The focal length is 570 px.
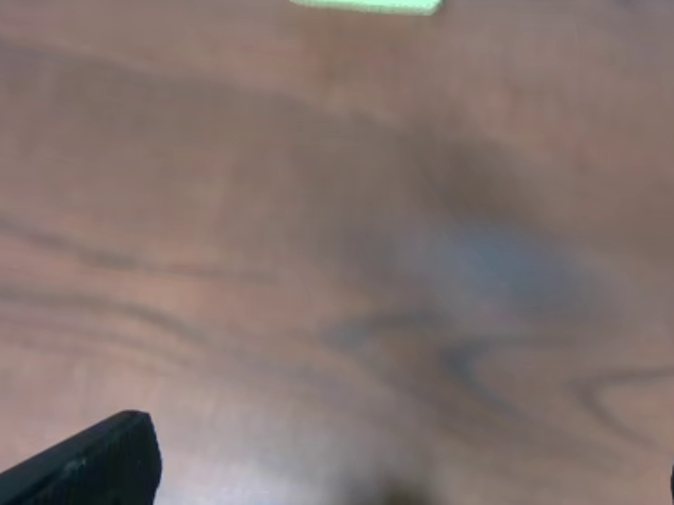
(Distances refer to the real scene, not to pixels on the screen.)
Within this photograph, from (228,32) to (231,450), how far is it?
404mm

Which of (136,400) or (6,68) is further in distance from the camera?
(6,68)

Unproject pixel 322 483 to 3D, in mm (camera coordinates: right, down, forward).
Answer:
(-9, 169, 420)

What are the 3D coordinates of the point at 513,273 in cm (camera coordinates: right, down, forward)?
(15.5, 1.8, 47.9)

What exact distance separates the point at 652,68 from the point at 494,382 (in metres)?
0.392

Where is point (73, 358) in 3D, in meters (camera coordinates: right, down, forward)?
(-0.199, 0.081, 0.463)

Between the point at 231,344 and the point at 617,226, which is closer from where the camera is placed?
the point at 231,344

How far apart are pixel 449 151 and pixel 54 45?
1.304 feet

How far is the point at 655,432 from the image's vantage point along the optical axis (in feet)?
1.384

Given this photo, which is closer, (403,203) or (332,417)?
(332,417)

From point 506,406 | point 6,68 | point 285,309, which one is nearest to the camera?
point 506,406

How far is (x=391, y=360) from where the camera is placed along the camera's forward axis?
17.84 inches

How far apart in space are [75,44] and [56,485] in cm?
60.1

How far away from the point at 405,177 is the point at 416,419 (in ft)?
0.706

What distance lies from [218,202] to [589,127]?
1.200 ft

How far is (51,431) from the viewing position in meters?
0.442

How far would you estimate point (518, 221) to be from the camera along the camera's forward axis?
498 mm

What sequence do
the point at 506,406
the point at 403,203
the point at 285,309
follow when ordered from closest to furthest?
the point at 506,406
the point at 285,309
the point at 403,203

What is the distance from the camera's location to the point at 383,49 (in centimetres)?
57.8

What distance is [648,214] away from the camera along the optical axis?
49.8 cm

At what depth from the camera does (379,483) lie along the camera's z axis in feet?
1.370

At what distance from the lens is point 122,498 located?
3.58 inches

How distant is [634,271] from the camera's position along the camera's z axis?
47.6 centimetres
